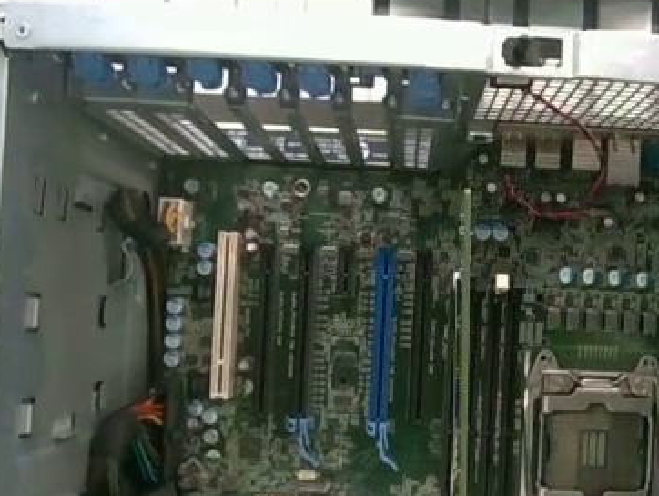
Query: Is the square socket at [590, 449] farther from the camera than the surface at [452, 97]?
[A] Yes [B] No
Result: A
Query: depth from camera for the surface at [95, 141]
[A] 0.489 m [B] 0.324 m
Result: B
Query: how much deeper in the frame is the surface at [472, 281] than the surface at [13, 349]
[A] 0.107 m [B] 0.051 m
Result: A
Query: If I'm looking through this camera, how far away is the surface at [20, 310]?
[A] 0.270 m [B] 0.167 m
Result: A
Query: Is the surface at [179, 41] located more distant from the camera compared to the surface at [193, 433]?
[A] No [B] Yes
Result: A
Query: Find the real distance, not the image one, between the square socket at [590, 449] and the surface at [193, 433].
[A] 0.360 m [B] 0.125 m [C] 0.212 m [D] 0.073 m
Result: C
